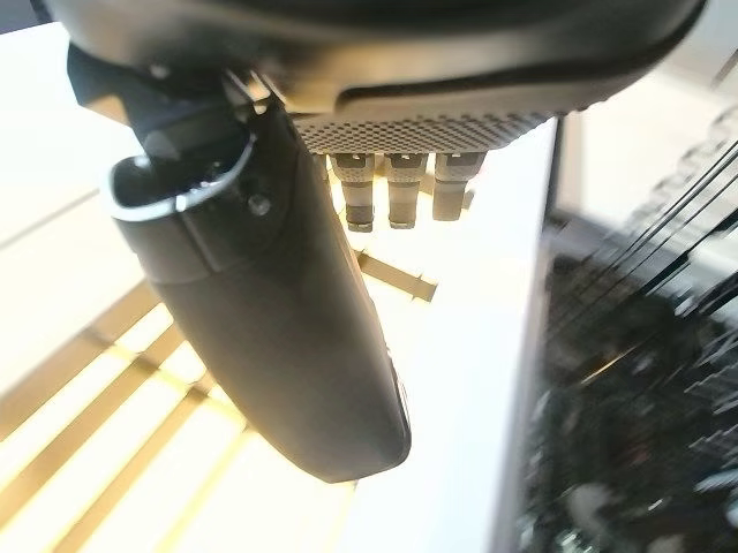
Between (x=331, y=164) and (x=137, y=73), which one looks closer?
(x=137, y=73)

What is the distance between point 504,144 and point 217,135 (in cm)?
6.3

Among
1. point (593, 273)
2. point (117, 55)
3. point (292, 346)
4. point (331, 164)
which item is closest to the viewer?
point (117, 55)

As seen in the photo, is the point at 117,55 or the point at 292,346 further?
the point at 292,346

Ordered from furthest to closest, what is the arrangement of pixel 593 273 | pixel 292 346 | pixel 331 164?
pixel 593 273 → pixel 331 164 → pixel 292 346

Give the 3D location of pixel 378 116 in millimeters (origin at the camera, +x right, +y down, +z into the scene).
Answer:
(2, -31, 63)

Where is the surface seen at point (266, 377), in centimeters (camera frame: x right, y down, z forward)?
(-2.0, 1.7, 6.8)

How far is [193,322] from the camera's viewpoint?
0.062 meters

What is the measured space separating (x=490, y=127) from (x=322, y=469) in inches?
3.40

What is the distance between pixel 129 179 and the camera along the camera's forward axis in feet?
0.177

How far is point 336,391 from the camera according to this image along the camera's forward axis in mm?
73

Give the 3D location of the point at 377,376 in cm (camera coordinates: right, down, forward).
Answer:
(0.2, 2.0, 7.8)

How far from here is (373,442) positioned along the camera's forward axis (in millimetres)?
84

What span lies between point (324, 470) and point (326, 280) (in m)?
0.052

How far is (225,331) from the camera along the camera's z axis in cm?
6.2

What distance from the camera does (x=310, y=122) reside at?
0.216 ft

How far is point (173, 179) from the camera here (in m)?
0.052

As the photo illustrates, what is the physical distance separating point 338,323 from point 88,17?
5.5 centimetres

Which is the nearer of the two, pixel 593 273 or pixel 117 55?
pixel 117 55

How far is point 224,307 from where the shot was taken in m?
0.059

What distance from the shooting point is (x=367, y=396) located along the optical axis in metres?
0.077
